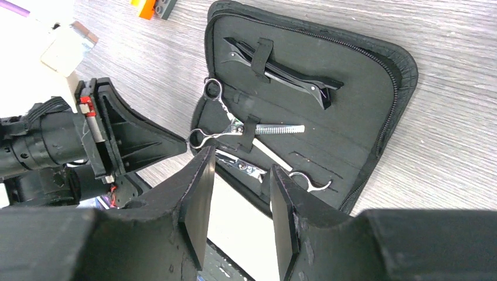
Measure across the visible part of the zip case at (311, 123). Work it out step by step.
Real span ≈ 20.8 cm
Edge pixels: (203, 96), (386, 143)
Span in the image = √((386 - 203)² + (143 - 96)²) = 189 px
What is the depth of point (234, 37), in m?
0.284
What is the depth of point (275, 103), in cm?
27.1
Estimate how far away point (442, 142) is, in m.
0.194
